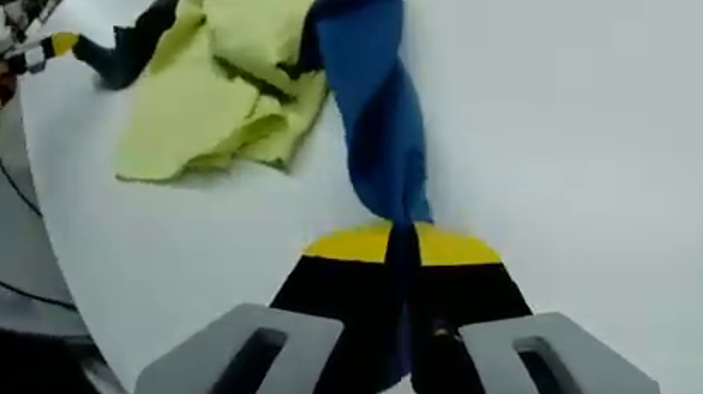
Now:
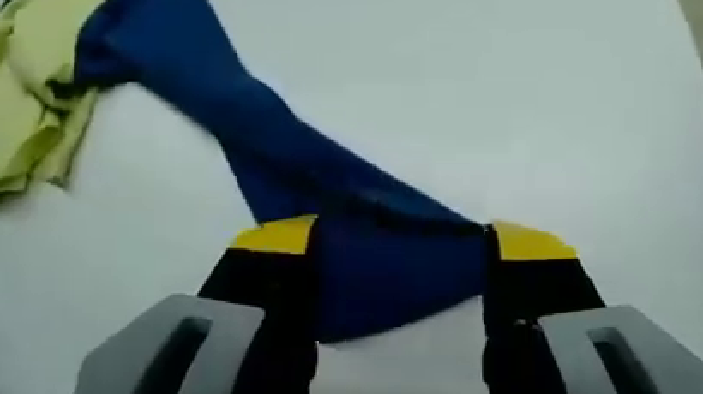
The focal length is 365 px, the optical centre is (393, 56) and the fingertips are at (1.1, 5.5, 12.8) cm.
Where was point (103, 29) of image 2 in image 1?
[319, 29]
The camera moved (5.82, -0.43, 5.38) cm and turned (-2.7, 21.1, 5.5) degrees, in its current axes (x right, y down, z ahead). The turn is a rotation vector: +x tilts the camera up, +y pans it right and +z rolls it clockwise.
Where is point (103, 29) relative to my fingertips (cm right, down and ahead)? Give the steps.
Same point in image 1: (319, 29)
Lens distortion: too large to triangulate
Estimated depth: about 20.6 cm
Right of the camera: about -21.4 cm
Down from the camera: about -2.0 cm
From the fingertips = (right, down, depth) - fingertips = (-21.4, -2.0, 20.6) - (1.1, 5.5, 12.8) = (-22.5, -7.5, 7.8) cm
Would the fingertips close on that exact spot? no
